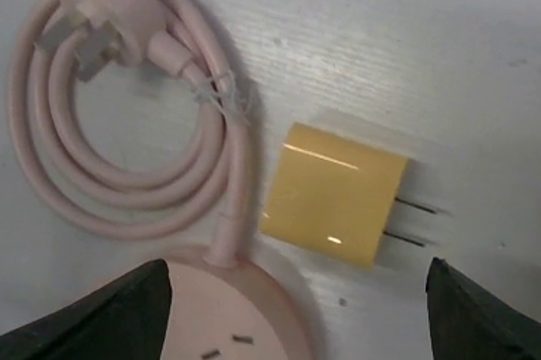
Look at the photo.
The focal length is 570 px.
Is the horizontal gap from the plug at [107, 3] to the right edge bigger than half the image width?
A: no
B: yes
B

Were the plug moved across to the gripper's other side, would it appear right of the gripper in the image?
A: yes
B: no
A

